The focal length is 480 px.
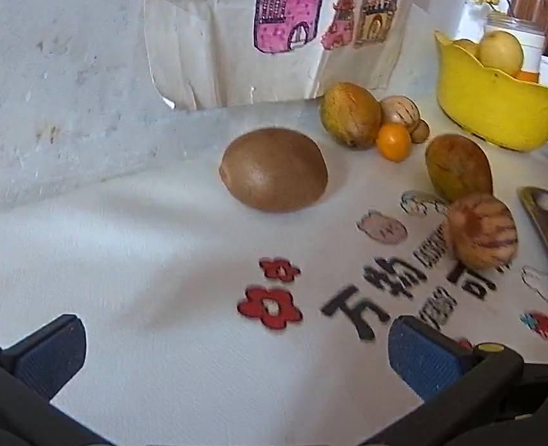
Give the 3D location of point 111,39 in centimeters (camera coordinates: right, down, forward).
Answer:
(-8.8, -10.0, 23.4)

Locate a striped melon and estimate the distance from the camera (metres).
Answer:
(483, 231), 0.276 metres

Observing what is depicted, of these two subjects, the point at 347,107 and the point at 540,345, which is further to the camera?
the point at 347,107

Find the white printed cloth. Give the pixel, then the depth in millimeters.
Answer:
(118, 273), 215 millimeters

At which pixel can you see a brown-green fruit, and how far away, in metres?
(349, 114), 0.395 metres

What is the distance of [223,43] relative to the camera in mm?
292

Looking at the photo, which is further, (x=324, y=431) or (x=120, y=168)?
(x=120, y=168)

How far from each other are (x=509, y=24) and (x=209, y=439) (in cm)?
55.2

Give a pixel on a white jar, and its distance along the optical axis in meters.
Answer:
(524, 33), 0.482 meters

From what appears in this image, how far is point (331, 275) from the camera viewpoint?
258 mm

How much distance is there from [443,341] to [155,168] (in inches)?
9.14

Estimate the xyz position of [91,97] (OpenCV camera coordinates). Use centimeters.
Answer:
(-10.2, -7.0, 24.5)

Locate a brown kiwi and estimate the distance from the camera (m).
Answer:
(274, 170), 0.271 m

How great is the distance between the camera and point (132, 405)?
0.524 feet

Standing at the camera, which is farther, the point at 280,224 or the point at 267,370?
the point at 280,224

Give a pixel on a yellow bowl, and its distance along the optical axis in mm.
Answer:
(499,109), 505 mm

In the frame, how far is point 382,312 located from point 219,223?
0.104 meters

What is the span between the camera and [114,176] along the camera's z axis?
0.279m

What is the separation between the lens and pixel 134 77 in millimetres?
260

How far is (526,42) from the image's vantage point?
1.591 ft

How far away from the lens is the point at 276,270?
9.86 inches

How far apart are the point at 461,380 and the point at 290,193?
20.2 cm

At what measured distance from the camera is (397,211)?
343mm
